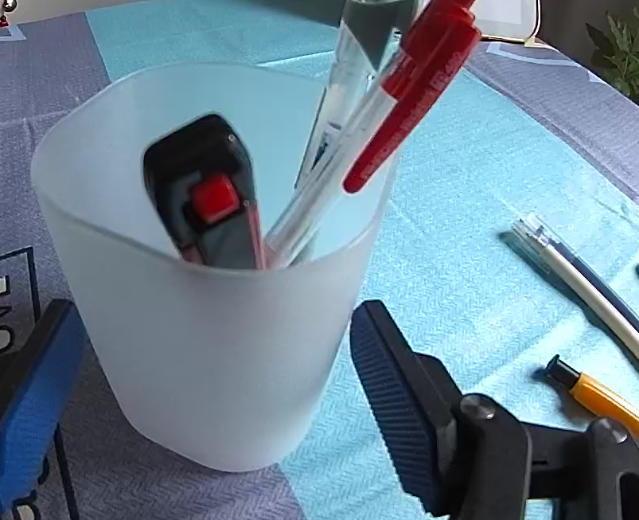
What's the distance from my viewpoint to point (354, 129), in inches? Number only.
3.5

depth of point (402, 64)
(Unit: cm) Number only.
8.3

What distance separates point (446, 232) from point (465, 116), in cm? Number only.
11.4

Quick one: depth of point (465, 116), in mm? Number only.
297

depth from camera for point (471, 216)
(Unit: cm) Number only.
23.1

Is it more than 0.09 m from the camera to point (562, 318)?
yep

